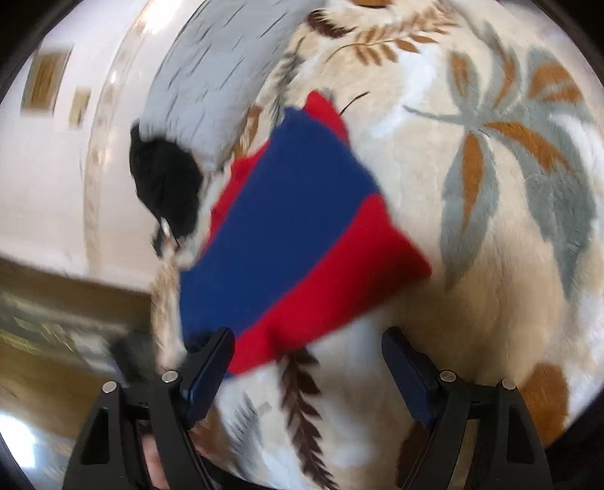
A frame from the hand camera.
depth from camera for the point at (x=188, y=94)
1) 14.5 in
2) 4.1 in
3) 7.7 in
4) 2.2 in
1
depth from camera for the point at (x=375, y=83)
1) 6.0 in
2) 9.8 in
1
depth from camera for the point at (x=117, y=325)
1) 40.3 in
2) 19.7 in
1
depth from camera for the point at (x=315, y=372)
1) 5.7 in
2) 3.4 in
1
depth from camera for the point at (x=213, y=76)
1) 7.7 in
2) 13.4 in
2
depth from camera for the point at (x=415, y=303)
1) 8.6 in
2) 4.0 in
2
